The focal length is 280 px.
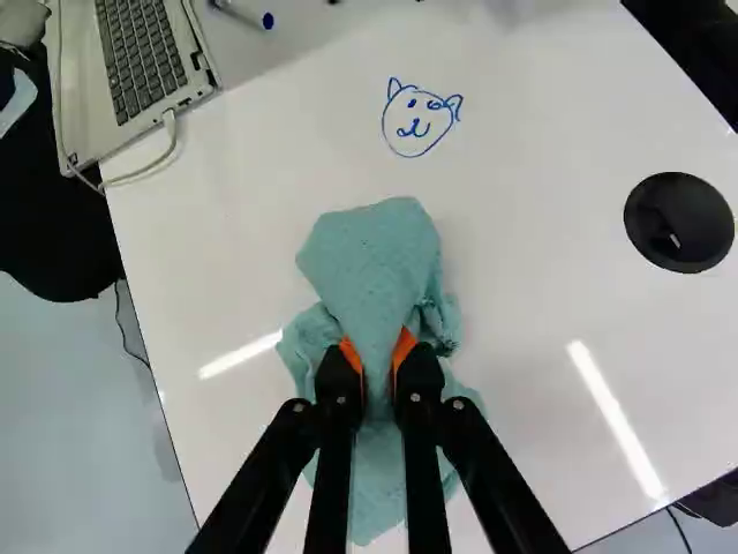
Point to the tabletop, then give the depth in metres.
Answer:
[276, 174], 0.294 metres

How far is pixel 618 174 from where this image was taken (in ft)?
0.80

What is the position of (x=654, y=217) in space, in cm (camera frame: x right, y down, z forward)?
(23.7, -6.1, 23.2)

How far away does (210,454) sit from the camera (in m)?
0.26

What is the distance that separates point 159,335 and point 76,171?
0.24 m

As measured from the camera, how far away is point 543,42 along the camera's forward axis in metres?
0.27

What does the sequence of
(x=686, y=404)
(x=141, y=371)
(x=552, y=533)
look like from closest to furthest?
(x=552, y=533) < (x=686, y=404) < (x=141, y=371)

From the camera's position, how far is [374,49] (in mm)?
300

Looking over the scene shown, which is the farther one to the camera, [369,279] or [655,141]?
[655,141]

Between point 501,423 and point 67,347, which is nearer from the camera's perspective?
point 501,423

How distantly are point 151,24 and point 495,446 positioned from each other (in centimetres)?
57.7

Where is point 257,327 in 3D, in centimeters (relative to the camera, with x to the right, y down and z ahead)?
(-12.0, 3.9, 27.1)

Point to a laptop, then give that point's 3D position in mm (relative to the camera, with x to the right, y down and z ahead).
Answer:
[144, 57], at (-295, -290, 332)

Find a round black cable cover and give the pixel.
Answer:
[680,221]

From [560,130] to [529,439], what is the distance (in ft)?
0.91

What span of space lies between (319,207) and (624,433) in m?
0.33

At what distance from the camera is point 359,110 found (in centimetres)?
29.2

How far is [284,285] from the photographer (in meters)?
0.27

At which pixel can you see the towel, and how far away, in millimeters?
(375, 259), 153 millimeters

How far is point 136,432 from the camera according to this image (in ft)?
3.65

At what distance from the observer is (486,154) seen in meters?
0.26
